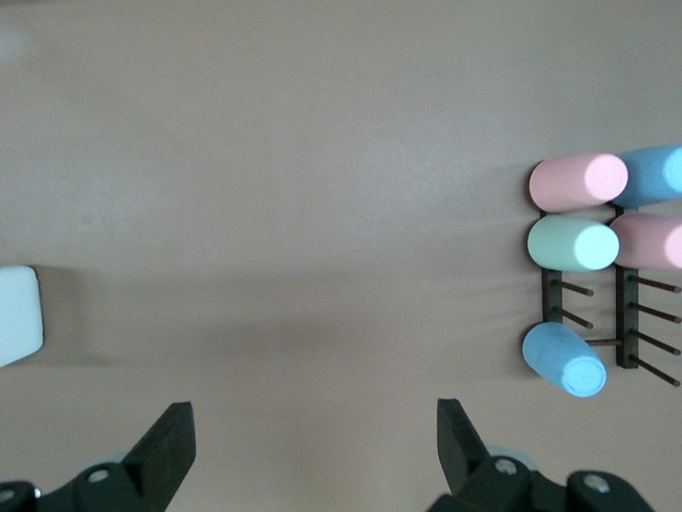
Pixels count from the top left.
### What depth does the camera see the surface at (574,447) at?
Roughly 62.7 cm.

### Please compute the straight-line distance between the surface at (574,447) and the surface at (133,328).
Approximately 71.2 cm.

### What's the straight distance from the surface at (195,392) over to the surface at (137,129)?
It's about 41.6 cm.

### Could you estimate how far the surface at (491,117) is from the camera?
About 58.6 cm.

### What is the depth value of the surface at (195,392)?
It's roughly 65.5 cm from the lens.

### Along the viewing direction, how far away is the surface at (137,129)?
I'd say 62.0 cm.

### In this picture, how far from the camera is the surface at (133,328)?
65.2 cm, roughly.

